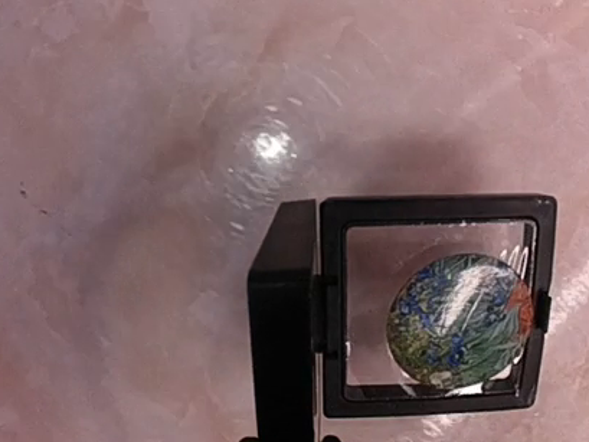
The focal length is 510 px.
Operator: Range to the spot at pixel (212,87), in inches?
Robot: 7.0 in
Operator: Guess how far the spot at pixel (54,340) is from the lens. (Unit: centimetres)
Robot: 19.3 cm
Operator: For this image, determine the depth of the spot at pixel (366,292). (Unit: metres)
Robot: 0.157 m
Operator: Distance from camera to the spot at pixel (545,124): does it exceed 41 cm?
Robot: no
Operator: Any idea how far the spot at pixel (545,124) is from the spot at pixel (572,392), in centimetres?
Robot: 10.7 cm
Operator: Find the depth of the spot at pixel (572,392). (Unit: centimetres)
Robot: 17.7 cm
